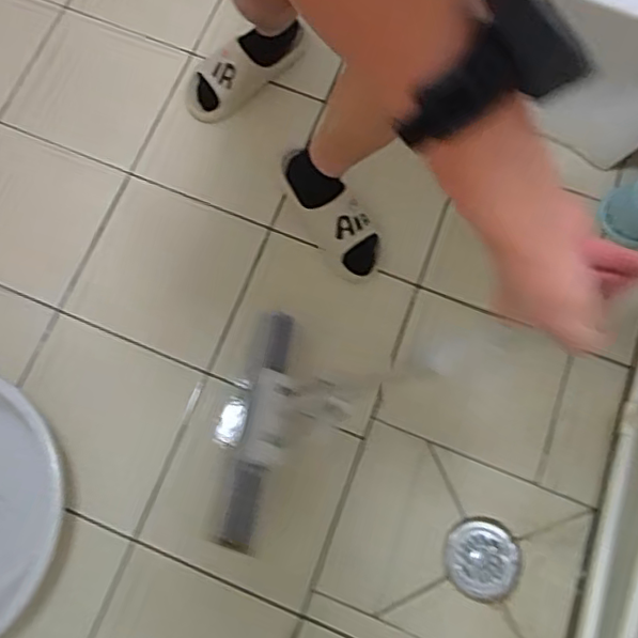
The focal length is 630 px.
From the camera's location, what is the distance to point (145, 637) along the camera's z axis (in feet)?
3.442

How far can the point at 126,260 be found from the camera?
1.166 m

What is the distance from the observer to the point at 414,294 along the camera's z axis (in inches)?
48.15

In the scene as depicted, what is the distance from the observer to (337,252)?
3.838ft

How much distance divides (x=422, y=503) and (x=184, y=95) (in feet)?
2.941

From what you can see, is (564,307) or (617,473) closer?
(564,307)

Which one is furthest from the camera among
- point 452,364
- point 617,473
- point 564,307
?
point 452,364

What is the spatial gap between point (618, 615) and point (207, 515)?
62.4cm

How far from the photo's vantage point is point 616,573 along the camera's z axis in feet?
3.260

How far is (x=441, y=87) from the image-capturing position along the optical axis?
1.182 feet

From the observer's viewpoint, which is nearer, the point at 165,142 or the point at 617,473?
the point at 617,473

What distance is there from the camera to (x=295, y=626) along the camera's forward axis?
3.585 ft

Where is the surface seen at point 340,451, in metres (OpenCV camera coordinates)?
(0.033, 0.230, 1.156)

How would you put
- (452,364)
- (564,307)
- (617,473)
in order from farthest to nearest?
(452,364), (617,473), (564,307)

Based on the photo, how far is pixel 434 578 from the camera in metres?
1.125

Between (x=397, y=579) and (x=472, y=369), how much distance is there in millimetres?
386

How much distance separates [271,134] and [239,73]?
139mm

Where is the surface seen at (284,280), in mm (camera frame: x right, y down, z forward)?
(-69, -77, 1205)

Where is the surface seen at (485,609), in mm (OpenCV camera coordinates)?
(267, 471, 1116)

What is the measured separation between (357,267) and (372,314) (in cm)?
9.3

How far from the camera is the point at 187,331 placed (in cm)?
116.9

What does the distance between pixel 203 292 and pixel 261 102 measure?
39.8 centimetres

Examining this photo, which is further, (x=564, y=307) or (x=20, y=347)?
(x=20, y=347)
